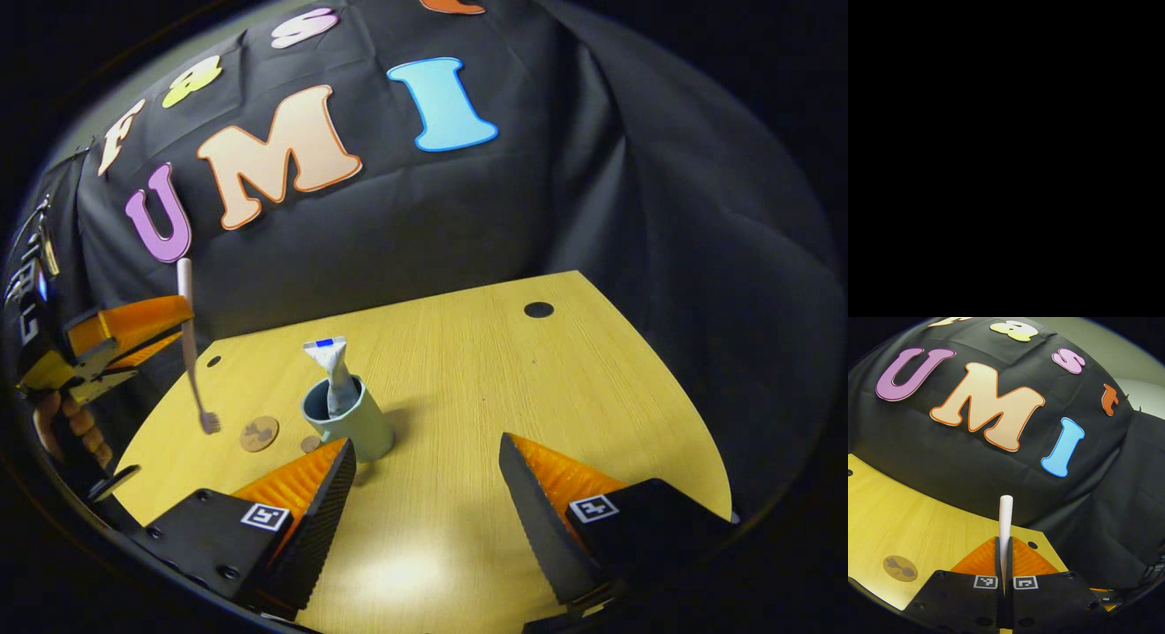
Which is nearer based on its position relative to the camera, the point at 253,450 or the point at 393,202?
the point at 253,450

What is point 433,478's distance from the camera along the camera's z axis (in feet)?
0.82

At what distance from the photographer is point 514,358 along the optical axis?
0.39 m

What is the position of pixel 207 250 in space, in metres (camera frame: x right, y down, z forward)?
(-0.547, -0.196, 0.541)

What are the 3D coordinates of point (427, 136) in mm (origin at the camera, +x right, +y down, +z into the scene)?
(5, -399, 442)

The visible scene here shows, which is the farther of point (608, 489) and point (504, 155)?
point (504, 155)

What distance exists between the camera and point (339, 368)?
0.870 ft

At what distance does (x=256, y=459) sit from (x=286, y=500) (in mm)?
341

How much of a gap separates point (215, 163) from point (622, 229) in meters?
0.97

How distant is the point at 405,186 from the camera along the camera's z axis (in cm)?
50.2

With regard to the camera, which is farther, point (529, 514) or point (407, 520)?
point (407, 520)

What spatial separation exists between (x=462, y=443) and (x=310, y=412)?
171mm

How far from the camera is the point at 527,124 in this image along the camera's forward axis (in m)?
0.41

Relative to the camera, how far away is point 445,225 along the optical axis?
1.790 ft

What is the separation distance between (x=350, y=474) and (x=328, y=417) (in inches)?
7.70

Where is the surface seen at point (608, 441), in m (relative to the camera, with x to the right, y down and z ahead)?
(0.192, 0.146, 0.221)

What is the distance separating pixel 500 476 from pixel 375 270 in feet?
1.68

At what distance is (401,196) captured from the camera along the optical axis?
0.51 m

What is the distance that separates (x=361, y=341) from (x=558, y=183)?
1.819 feet

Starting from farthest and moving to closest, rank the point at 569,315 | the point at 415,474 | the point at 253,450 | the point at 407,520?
the point at 569,315 > the point at 253,450 > the point at 415,474 > the point at 407,520

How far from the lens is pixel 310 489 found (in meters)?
0.09

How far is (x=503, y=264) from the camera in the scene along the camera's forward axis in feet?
1.94

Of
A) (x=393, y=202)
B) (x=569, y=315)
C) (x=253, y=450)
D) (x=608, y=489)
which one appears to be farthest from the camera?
(x=393, y=202)
